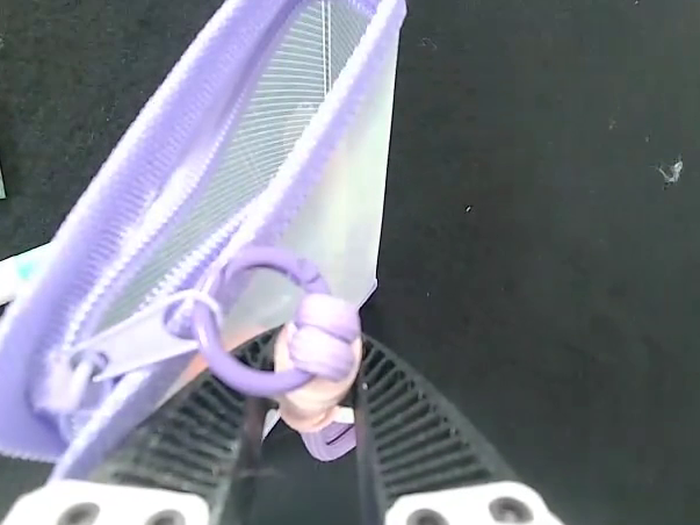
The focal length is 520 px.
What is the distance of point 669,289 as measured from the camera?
1.171ft

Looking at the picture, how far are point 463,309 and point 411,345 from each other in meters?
0.042

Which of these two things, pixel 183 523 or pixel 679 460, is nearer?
pixel 183 523

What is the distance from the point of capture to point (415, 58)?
0.363 metres

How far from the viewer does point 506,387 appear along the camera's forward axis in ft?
1.059

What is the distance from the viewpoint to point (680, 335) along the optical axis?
350 millimetres

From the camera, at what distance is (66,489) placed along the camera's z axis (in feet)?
0.264

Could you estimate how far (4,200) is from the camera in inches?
11.61

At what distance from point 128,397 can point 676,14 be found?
1.606ft

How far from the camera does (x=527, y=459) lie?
1.035ft

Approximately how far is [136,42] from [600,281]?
0.337 meters

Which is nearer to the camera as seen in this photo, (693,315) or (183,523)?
(183,523)

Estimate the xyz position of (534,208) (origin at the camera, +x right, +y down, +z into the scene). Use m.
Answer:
(0.125, -0.037, 0.354)

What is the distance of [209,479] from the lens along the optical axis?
8.7 cm

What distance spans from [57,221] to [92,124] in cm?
6.1

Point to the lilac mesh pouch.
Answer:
(325, 156)

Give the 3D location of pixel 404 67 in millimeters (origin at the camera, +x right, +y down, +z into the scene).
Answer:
(38, -134, 360)

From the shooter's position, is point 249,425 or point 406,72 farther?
point 406,72
